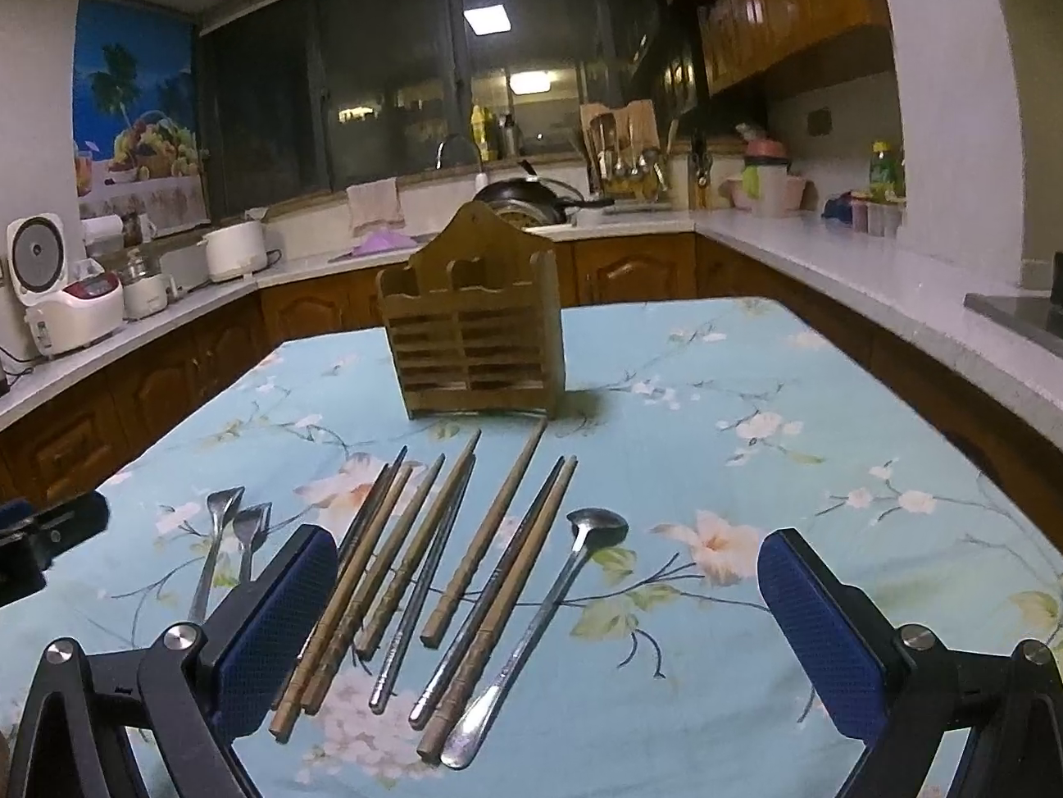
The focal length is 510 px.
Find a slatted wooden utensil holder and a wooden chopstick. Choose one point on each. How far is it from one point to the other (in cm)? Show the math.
Slatted wooden utensil holder: at (473, 307), depth ≈ 38.9 cm
Wooden chopstick: at (441, 617), depth ≈ 22.4 cm
Difference in the image plane ≈ 17.4 cm
Depth difference = 38.9 − 22.4 = 16.5 cm
Total distance = √(difference in the image plane² + depth difference²) = √(17.4² + 16.5²) = 24.0 cm
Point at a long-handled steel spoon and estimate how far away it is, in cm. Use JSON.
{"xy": [596, 529], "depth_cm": 27.6}
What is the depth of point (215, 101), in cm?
192.7
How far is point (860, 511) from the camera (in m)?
0.245
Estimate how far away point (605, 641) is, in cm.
20.0
